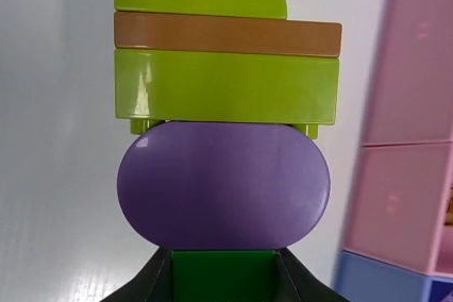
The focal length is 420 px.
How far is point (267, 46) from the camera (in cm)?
11.4
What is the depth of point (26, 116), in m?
0.209
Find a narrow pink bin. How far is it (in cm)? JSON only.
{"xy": [438, 94], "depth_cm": 23.7}
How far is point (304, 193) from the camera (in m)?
0.123
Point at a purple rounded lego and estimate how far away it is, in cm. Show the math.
Pixel: (204, 185)
Edges: (118, 185), (329, 185)
Size in the image = 329 − 118 = 211 px
Physical size ≈ 6.1 cm
Distance = focal length × physical size ÷ size in the image = 420 × 6.1 ÷ 211 = 12.1 cm
